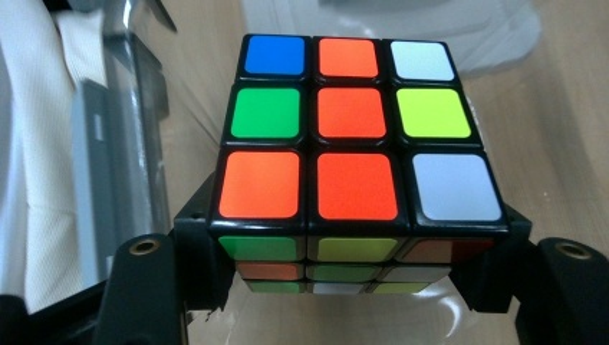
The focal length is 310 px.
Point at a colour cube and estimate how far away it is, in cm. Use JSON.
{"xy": [358, 204], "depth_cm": 6.5}
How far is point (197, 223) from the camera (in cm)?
6.9
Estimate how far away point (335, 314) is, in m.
0.214
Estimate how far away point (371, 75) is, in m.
0.084
